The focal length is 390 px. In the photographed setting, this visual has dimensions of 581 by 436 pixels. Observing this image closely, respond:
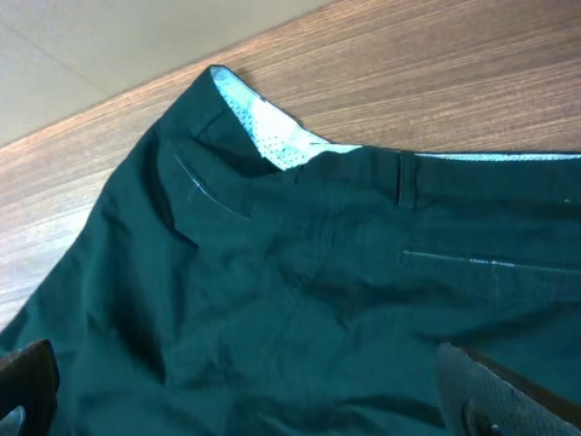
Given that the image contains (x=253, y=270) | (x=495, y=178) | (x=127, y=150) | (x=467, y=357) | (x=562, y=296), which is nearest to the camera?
(x=467, y=357)

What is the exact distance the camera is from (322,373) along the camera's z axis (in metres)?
0.313

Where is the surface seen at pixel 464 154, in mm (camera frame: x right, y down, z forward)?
(135, -50, 320)

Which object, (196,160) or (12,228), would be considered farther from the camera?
(12,228)

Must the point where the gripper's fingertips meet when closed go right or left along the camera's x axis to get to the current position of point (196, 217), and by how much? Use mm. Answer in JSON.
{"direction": "left", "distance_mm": 82}

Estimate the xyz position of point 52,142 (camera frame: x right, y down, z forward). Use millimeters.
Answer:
(-321, -102, 499)

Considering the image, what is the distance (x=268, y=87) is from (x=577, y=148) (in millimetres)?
260

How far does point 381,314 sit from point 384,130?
6.08 inches

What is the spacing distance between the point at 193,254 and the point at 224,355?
0.099m

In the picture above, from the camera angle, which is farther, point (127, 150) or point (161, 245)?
point (127, 150)

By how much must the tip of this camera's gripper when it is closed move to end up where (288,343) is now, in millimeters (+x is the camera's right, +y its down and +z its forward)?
(7, 69, 231)

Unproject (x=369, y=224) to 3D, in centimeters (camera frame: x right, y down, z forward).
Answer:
(6.2, 0.5, 32.2)

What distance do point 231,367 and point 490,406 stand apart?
11.41 inches

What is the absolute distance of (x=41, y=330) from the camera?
0.415 metres

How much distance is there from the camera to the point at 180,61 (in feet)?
1.419

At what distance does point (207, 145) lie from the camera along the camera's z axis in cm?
39.4

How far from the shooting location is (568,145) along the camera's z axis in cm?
29.8

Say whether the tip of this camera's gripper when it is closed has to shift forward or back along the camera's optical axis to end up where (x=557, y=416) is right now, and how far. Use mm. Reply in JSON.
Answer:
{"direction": "back", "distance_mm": 30}

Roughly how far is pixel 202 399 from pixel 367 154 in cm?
25.6

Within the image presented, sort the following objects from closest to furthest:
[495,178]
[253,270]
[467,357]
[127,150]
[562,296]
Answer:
[467,357] < [562,296] < [495,178] < [253,270] < [127,150]

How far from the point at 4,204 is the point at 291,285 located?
1.451ft

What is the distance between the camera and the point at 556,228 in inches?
11.24

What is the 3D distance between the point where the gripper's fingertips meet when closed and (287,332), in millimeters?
241

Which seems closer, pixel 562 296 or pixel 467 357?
pixel 467 357

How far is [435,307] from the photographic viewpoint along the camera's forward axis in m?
0.298

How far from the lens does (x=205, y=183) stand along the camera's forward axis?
377 millimetres

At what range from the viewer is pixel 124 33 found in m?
0.376
